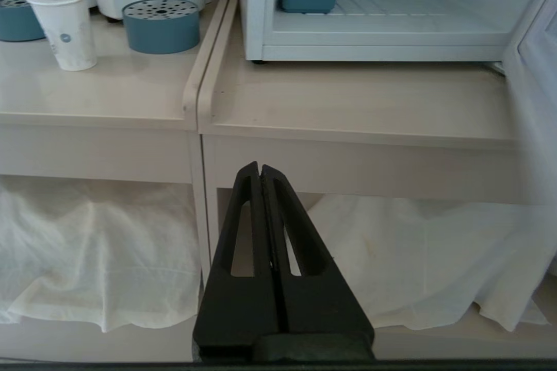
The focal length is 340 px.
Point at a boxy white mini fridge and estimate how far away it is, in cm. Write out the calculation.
Pixel: (365, 43)
Endpoints: (243, 30), (514, 30)
Size in the image = 514 − 243 = 271 px
True size ≈ 35.0 cm
Distance = focal length × true size / size in the image = 340 × 35.0 / 271 = 43.9 cm
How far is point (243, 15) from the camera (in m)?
0.466
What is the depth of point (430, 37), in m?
0.444
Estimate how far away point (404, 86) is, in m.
0.436
